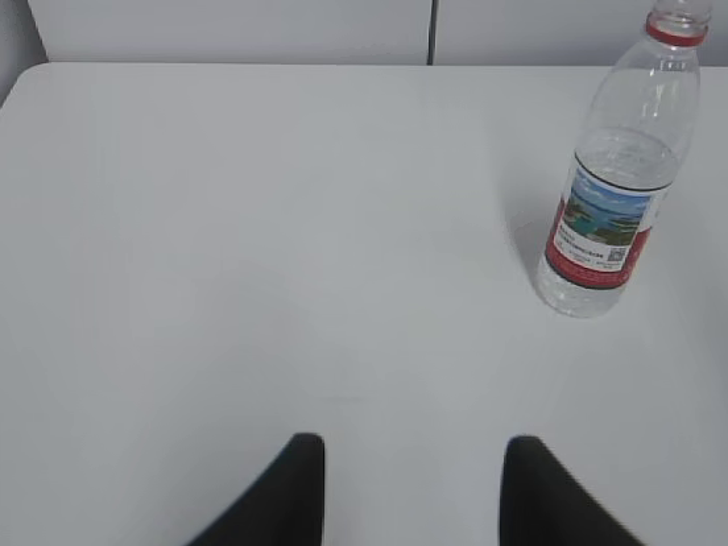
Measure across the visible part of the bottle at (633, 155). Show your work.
Actual span ≈ 6.0 cm
Opposite edges: (580, 135), (677, 173)
Span in pixels = sqrt((677 - 580)^2 + (173 - 135)^2) = 104 px
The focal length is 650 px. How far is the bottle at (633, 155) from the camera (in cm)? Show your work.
Depth = focal length * actual span / span in pixels = 650 * 6.0 / 104 = 37.5 cm
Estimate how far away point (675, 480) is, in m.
0.384
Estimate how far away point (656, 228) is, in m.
0.540
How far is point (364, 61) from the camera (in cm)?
70.7
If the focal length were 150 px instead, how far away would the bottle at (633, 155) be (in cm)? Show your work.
Depth = focal length * actual span / span in pixels = 150 * 6.0 / 104 = 8.7 cm
